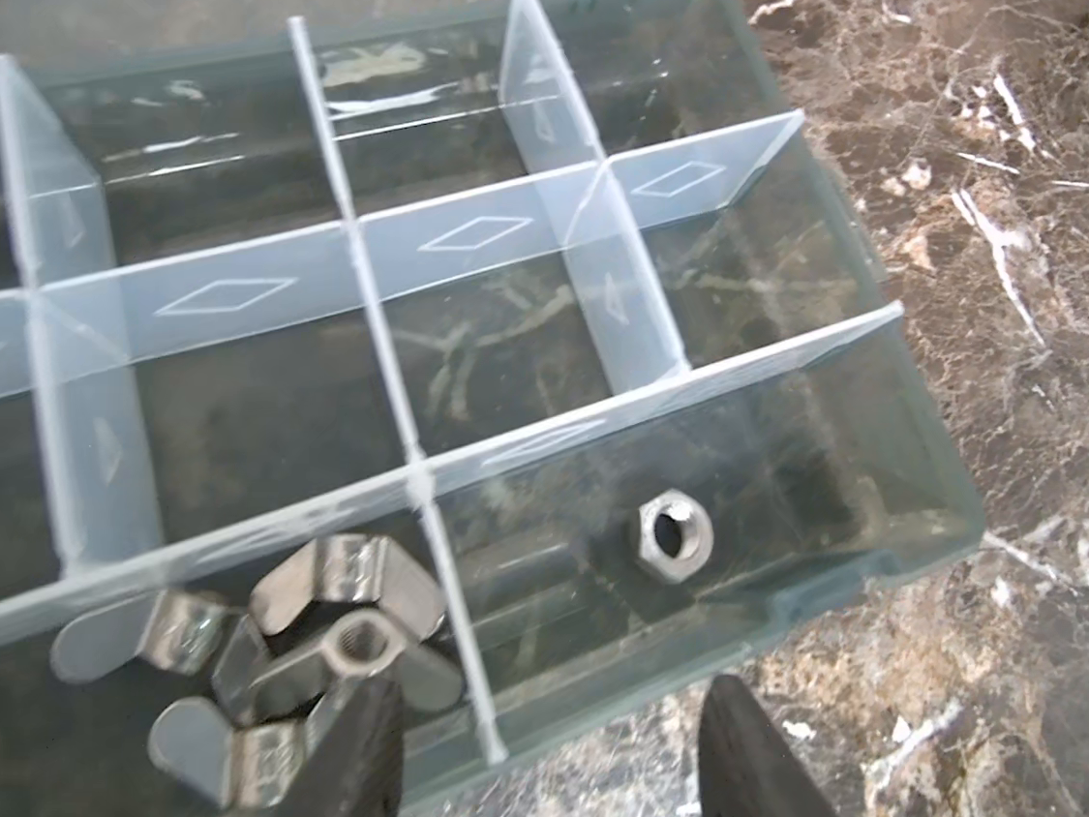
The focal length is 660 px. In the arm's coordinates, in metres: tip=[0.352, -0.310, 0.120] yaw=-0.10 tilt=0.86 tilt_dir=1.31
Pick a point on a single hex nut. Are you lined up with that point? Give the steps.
Single hex nut: pixel (671, 537)
Where the gripper would land if lowered vertically: (501, 689)
Gap right in the picture ≈ 0.062 m
Gap up in the picture ≈ 0.036 m
Picture right, in the arm's axes = (cos(yaw), sin(yaw)) = (cos(-0.10), sin(-0.10)) = (0.995, -0.100)
Picture up, in the arm's axes = (-sin(yaw), cos(yaw)) = (0.100, 0.995)
Move = gap right × picture right + gap up × picture up = 0.062 × (0.995, -0.100) + 0.036 × (0.100, 0.995) = (0.065, 0.030) m
New position = tip + move = (0.352, -0.310) + (0.065, 0.030) = (0.417, -0.280) m
Distance to move = √(0.065² + 0.030²) = 0.072 m
Lined up (within 0.02 m)? 0.072 ≥ 0.02, so no
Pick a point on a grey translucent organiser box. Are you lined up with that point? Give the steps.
Grey translucent organiser box: pixel (925, 411)
Where the gripper would land if lowered vertically: (501, 689)
Gap right in the picture ≈ 0.125 m
Gap up in the picture ≈ 0.067 m
Picture right, in the arm's axes = (cos(yaw), sin(yaw)) = (cos(-0.10), sin(-0.10)) = (0.995, -0.100)
Picture up, in the arm's axes = (-sin(yaw), cos(yaw)) = (0.100, 0.995)
Move = gap right × picture right + gap up × picture up = 0.125 × (0.995, -0.100) + 0.067 × (0.100, 0.995) = (0.131, 0.054) m
New position = tip + move = (0.352, -0.310) + (0.131, 0.054) = (0.483, -0.256) m
Distance to move = √(0.131² + 0.054²) = 0.142 m
Lined up (within 0.02 m)? 0.142 ≥ 0.02, so no
